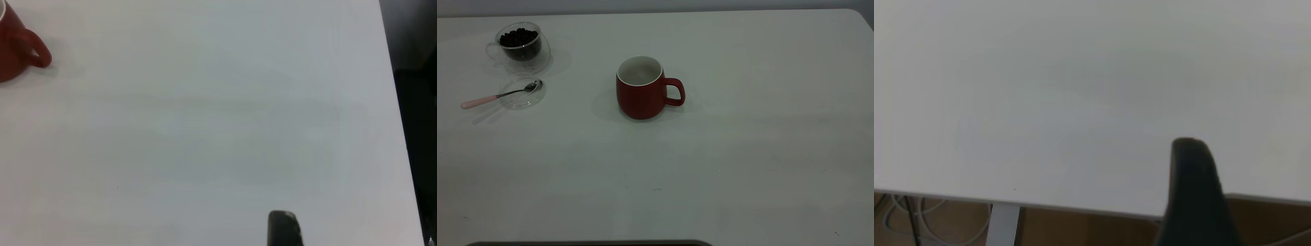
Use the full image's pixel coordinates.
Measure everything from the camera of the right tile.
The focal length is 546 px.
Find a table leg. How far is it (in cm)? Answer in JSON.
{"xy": [1002, 234], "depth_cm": 145.9}
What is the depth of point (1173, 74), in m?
0.51
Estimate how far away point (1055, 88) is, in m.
0.50
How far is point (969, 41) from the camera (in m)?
0.52
